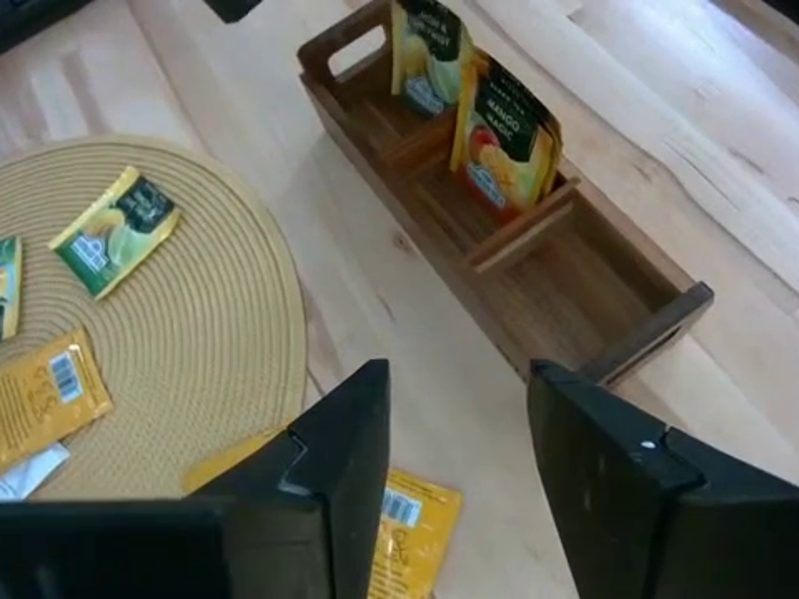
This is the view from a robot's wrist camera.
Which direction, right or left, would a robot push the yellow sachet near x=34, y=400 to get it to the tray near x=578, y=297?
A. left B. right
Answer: B.
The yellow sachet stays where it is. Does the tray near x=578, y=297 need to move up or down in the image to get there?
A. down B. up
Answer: A.
